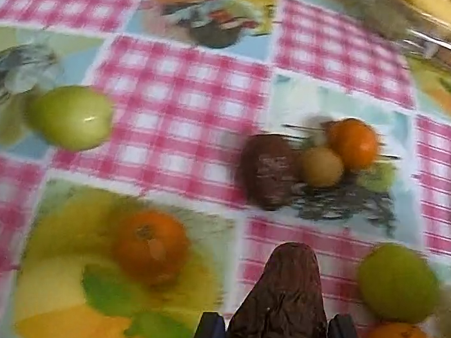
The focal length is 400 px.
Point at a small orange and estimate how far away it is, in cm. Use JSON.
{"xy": [152, 244], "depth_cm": 16.8}
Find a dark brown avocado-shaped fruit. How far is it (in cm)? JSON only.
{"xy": [277, 331], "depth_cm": 10.9}
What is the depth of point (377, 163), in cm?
26.7
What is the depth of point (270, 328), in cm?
10.9
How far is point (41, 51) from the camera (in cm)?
23.0
